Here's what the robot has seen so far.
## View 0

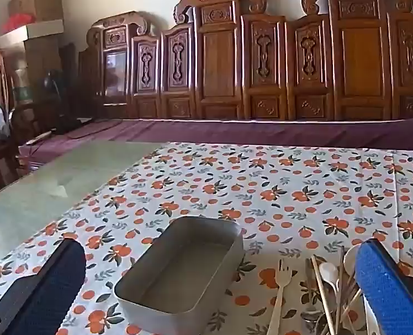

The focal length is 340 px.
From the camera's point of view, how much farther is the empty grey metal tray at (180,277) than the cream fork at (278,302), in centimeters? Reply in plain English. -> The additional distance from the camera to the empty grey metal tray at (180,277), beyond the cream fork at (278,302), is 8.4 centimeters.
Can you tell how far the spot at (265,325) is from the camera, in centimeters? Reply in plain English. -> The spot at (265,325) has a depth from the camera of 40.2 centimeters.
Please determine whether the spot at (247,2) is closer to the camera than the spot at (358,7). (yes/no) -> No.
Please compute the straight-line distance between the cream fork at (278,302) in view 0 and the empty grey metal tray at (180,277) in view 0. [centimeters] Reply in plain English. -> Measured point to point, the cream fork at (278,302) in view 0 and the empty grey metal tray at (180,277) in view 0 are 16.1 centimeters apart.
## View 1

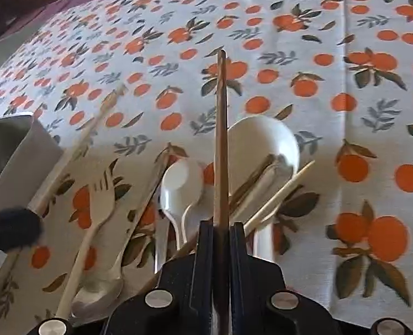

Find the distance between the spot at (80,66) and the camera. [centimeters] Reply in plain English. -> In this image, the depth of the spot at (80,66) is roughly 45.4 centimeters.
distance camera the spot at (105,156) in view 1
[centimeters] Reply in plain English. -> The spot at (105,156) in view 1 lies at roughly 29.8 centimeters from the camera.
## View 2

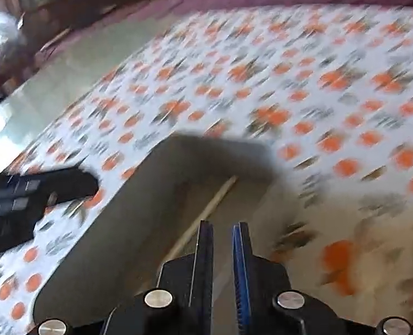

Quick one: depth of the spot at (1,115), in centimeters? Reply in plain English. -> The spot at (1,115) has a depth from the camera of 70.5 centimeters.
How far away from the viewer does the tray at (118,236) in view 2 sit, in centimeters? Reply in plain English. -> Seen from the camera, the tray at (118,236) in view 2 lies at a depth of 27.7 centimeters.
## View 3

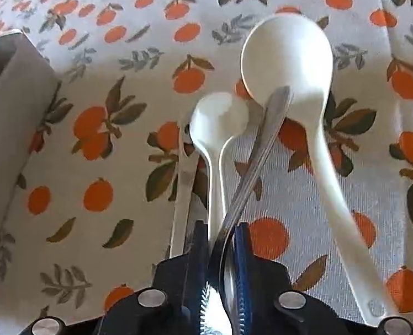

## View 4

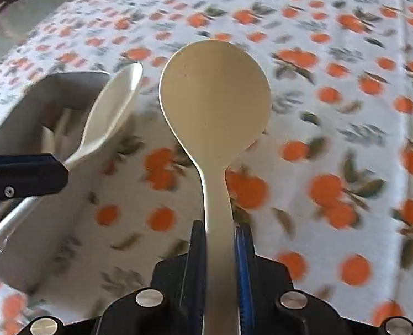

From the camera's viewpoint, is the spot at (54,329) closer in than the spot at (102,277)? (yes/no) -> Yes.
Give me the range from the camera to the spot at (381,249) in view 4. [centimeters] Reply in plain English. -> Seen from the camera, the spot at (381,249) in view 4 lies at a depth of 19.3 centimeters.
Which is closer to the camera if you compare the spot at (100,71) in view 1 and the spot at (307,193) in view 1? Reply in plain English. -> Looking at the spot at (100,71) in view 1 and the spot at (307,193) in view 1, what sits nearer the lens is the spot at (307,193) in view 1.
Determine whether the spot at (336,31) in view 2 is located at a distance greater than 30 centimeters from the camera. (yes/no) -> Yes.
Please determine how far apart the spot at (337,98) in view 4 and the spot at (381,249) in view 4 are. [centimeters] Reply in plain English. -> The vector from the spot at (337,98) in view 4 to the spot at (381,249) in view 4 has a length of 14.5 centimeters.
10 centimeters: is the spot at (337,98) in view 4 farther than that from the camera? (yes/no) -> Yes.
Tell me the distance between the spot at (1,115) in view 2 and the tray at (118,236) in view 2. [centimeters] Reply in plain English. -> The segment joining the spot at (1,115) in view 2 and the tray at (118,236) in view 2 has a length of 62.6 centimeters.
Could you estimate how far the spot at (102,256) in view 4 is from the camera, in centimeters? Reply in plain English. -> The spot at (102,256) in view 4 lies at roughly 24.6 centimeters from the camera.
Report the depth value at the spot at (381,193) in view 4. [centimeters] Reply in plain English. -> In camera coordinates, the spot at (381,193) in view 4 has a depth of 21.6 centimeters.
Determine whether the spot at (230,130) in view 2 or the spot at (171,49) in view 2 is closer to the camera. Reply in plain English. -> Of the two, the spot at (230,130) in view 2 and the spot at (171,49) in view 2, the one nearest the camera is the spot at (230,130) in view 2.
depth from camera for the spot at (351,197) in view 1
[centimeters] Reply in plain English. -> The camera sees the spot at (351,197) in view 1 at a depth of 19.2 centimeters.
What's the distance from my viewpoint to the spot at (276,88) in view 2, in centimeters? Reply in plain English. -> The depth at the spot at (276,88) in view 2 is 41.6 centimeters.
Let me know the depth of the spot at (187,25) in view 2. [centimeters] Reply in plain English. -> Looking through the camera, the spot at (187,25) in view 2 is about 71.1 centimeters away.
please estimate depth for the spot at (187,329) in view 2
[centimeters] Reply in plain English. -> The camera is separated from the spot at (187,329) in view 2 by 7.0 centimeters.
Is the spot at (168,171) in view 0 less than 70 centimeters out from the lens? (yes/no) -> No.
